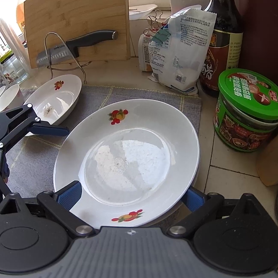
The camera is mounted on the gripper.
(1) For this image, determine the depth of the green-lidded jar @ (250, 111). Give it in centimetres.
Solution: Approx. 13.9 cm.
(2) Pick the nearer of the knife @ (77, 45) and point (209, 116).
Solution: Point (209, 116).
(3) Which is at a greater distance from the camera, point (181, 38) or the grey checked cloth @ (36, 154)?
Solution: The grey checked cloth @ (36, 154).
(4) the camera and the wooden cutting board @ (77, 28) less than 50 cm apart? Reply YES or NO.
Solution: YES.
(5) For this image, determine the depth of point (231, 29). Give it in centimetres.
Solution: Approx. 15.0 cm.
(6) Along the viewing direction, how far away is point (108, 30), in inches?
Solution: Approx. 9.4 in.
